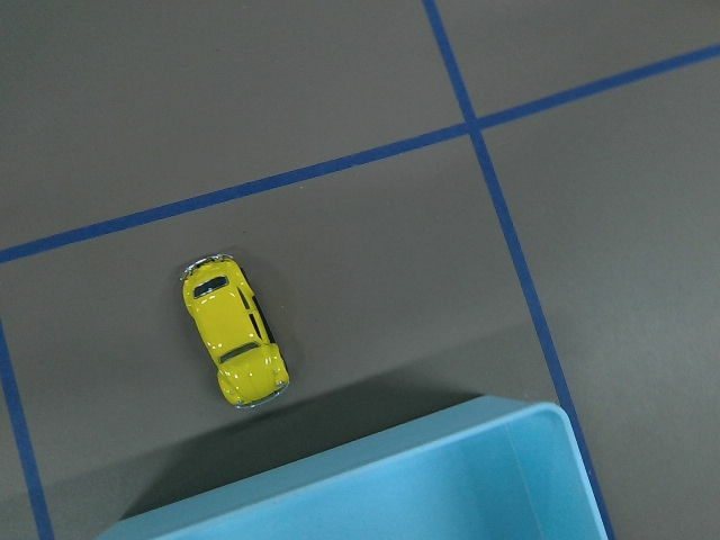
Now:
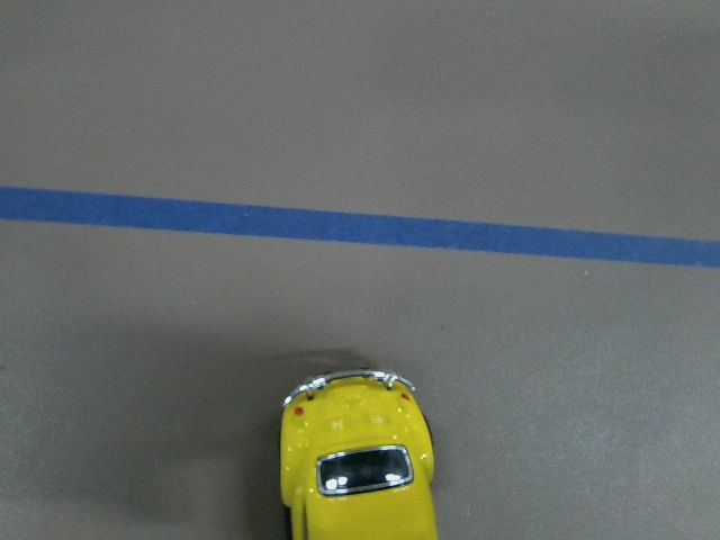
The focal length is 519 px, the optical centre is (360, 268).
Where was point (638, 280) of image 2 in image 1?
[329, 182]
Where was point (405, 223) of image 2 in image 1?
[214, 194]
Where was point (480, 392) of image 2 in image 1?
[271, 253]
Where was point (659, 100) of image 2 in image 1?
[312, 101]
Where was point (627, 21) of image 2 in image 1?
[285, 73]
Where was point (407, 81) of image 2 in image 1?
[196, 136]
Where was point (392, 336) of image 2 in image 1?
[224, 242]
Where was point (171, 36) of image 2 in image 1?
[95, 154]
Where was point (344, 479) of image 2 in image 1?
[203, 291]
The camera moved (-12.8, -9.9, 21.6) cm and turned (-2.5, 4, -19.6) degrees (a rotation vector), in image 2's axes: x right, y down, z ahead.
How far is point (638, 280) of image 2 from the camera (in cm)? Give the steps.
Match in image 1: (329, 182)
Lens distortion: small
Without the rotation = (329, 182) rotated by (2.5, -4, 19.6) degrees = (328, 147)
Shift in x = 328 - 638 = -310 px
Pixels from centre = 328 - 360 = -32 px
Depth = (focal length * move right - pixels from centre * move ahead) / shift = (519 * (-12.8) - (-32) * 21.6) / (-310) = (-6643.2 - (-691.2)) / (-310) = -5952 / (-310) = 19.2 cm
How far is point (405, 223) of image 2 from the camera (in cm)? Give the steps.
Match in image 1: (214, 194)
Lens distortion: small
Without the rotation = (214, 194) rotated by (2.5, -4, 19.6) degrees = (212, 117)
Shift in x = 212 - 405 = -193 px
Pixels from centre = 212 - 360 = -148 px
Depth = (focal length * move right - pixels from centre * move ahead) / shift = (519 * (-12.8) - (-148) * 21.6) / (-193) = (-6643.2 - (-3196.8)) / (-193) = -3446.4 / (-193) = 17.9 cm
